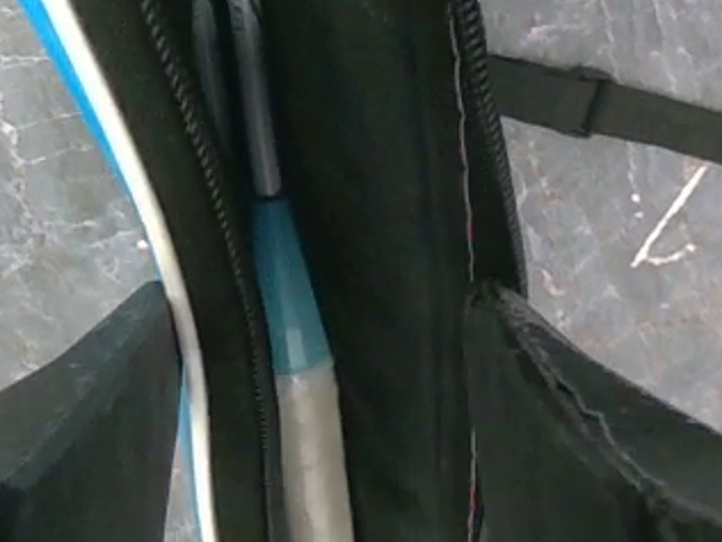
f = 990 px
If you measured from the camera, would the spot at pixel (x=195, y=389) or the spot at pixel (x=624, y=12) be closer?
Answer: spot at pixel (x=195, y=389)
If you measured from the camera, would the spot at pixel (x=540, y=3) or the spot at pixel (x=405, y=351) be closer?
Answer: spot at pixel (x=405, y=351)
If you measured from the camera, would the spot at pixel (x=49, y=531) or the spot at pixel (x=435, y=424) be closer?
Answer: spot at pixel (x=49, y=531)
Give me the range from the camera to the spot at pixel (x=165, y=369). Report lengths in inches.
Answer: 5
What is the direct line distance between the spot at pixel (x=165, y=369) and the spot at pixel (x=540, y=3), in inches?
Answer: 9
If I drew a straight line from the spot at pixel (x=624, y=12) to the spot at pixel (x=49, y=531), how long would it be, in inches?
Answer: 11
